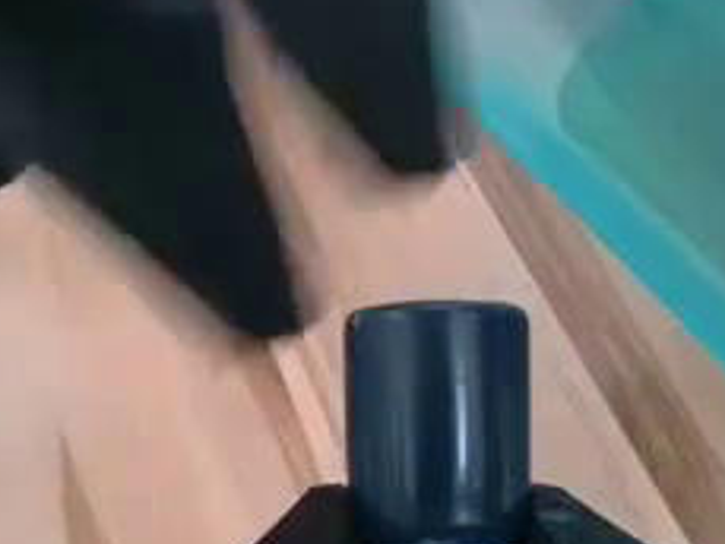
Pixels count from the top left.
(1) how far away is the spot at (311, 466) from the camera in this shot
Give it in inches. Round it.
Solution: 12 in
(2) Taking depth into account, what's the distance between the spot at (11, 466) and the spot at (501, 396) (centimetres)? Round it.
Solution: 35 cm
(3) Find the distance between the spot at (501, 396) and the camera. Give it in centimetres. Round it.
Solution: 10 cm
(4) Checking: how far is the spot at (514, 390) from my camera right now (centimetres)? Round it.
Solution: 10 cm
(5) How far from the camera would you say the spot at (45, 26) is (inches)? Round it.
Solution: 5 in
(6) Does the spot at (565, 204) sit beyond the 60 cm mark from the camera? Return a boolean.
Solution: False
